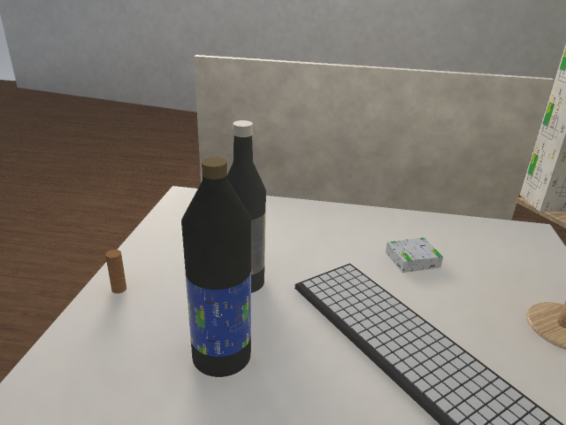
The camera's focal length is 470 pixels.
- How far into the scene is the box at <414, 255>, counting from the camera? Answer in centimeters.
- Roughly 91.1 cm.
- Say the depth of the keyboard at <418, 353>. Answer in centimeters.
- Roughly 69.4 cm.
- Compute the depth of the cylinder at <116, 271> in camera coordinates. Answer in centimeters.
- Roughly 79.7 cm.
